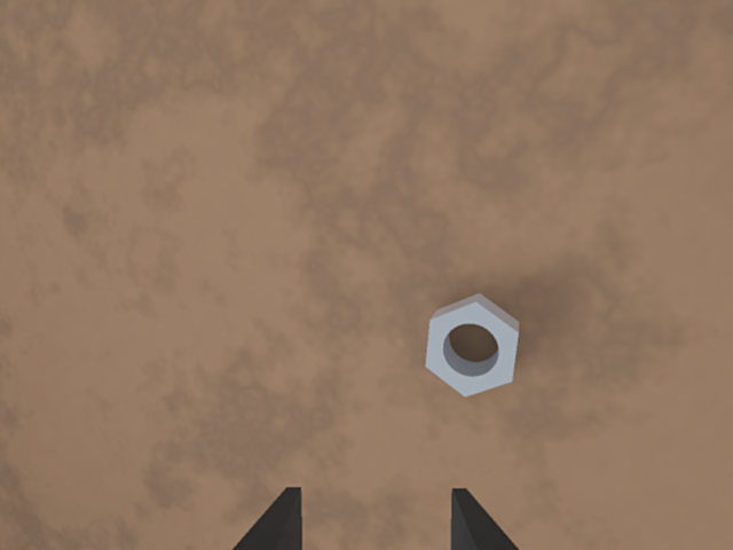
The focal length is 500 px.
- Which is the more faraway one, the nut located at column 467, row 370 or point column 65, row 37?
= point column 65, row 37
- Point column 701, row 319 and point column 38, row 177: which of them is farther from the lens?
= point column 38, row 177
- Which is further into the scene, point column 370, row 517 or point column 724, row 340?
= point column 370, row 517
